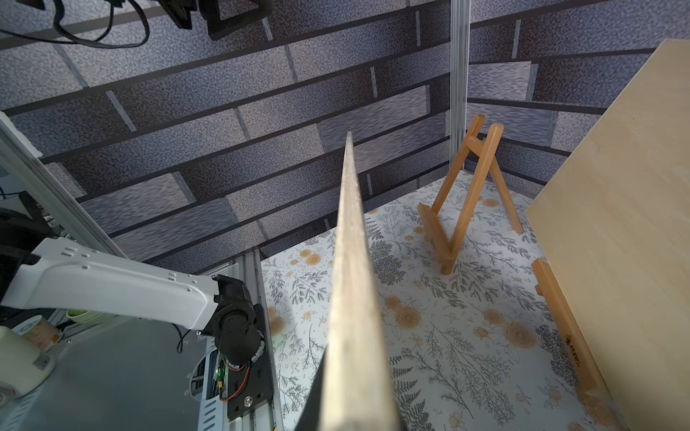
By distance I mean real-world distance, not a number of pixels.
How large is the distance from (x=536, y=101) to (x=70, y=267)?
885 millimetres

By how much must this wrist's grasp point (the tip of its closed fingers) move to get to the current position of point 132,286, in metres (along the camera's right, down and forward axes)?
(-0.268, 0.029, 0.202)

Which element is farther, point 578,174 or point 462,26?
point 462,26

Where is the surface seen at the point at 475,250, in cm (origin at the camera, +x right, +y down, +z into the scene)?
(28.4, 6.8, 53.8)

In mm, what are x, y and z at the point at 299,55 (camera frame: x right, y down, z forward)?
(-114, -348, 556)

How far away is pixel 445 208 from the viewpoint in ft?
2.222

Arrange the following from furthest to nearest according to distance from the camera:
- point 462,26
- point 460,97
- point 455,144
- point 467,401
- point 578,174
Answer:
point 455,144 > point 460,97 > point 462,26 > point 578,174 > point 467,401

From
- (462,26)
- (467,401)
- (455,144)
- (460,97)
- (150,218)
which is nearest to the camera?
(467,401)

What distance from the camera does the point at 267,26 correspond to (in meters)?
0.512

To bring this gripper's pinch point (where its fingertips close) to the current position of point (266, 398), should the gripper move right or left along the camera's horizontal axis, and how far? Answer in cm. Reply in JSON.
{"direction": "left", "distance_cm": 12.9}

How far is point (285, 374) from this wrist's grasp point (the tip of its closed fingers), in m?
0.385

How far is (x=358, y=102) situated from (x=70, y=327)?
917 mm

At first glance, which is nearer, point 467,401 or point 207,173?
point 467,401

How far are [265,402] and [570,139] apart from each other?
0.798 m

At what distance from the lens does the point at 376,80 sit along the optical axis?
0.654 m

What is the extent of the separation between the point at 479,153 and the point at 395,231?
276 millimetres

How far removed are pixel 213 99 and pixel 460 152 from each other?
1.774ft

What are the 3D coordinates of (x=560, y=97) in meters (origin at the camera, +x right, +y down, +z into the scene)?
(0.479, -0.252, 0.545)

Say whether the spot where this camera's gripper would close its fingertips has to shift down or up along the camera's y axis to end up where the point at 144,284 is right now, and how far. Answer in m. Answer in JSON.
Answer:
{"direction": "down", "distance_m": 0.029}

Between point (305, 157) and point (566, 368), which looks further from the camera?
point (305, 157)

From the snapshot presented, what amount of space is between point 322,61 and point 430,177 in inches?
20.20

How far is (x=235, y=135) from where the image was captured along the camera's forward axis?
1.886ft

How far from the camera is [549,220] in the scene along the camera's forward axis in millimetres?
449

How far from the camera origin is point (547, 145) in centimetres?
60.3

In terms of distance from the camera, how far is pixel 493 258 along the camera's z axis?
0.509 meters

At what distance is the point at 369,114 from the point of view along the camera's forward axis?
2.249ft

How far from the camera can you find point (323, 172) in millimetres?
703
